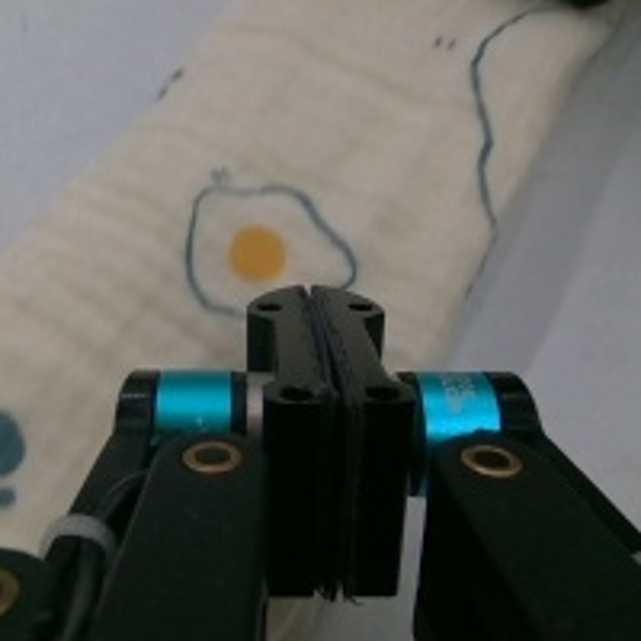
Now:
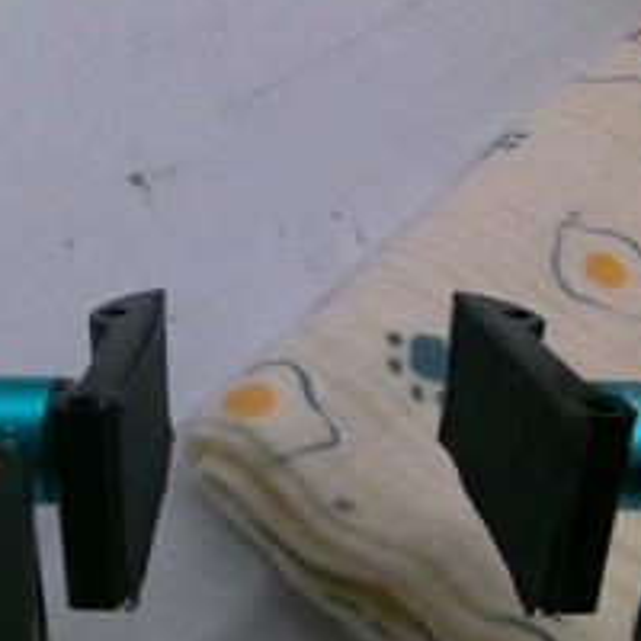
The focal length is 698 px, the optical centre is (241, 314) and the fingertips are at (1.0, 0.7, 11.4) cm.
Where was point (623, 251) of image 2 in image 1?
[287, 216]
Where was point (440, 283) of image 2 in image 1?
[17, 329]
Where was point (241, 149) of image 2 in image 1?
out of view
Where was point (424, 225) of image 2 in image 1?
[15, 245]
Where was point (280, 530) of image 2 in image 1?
out of view
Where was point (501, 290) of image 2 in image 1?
[109, 318]
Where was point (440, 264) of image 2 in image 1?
[21, 300]
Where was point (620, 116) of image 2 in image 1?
[303, 10]
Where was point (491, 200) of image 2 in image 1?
[108, 184]
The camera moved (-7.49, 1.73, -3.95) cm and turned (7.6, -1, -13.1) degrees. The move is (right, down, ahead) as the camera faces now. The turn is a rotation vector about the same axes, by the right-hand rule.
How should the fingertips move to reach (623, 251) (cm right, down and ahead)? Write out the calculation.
Same point in image 1: (287, 216)
Lens distortion: small
With the camera's turn undone = (287, 216) rotated by (-7.6, 1, 13.1) degrees = (309, 323)
Parallax in x = 309 − 623 = -314 px
Pixels from centre = 309 − 241 = 68 px
Depth = (focal length × move right − pixels from centre × move ahead) / parallax = (698 × (-7.49) − 68 × (-3.95)) / (-314) = (-5228.02 − (-268.6)) / (-314) = -4959.42 / (-314) = 15.8 cm
Right of the camera = (x − centre x) × depth / focal length = (623 − 241) × 15.8 / 698 = 8.6 cm
Down from the camera = (y − centre y) × depth / focal length = (251 − 314) × 15.8 / 698 = -1.4 cm
From the fingertips = (right, down, depth) − fingertips = (8.6, -1.4, 15.8) − (1.0, 0.7, 11.4) = (7.6, -2.1, 4.4) cm
Between the fingers? no
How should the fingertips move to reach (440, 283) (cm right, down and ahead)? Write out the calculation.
Same point in image 1: (17, 329)
Lens distortion: small
With the camera's turn undone = (17, 329) rotated by (-7.6, 1, 13.1) degrees = (21, 371)
Parallax in x = 21 − 440 = -419 px
Pixels from centre = 21 − 241 = -220 px
Depth = (focal length × move right − pixels from centre × move ahead) / parallax = (698 × (-7.49) − (-220) × (-3.95)) / (-419) = (-5228.02 − 869) / (-419) = -6097.02 / (-419) = 14.6 cm
Right of the camera = (x − centre x) × depth / focal length = (440 − 241) × 14.6 / 698 = 4.2 cm
Down from the camera = (y − centre y) × depth / focal length = (283 − 314) × 14.6 / 698 = -0.6 cm
From the fingertips = (right, down, depth) − fingertips = (4.2, -0.6, 14.6) − (1.0, 0.7, 11.4) = (3.2, -1.3, 3.2) cm
Between the fingers? no
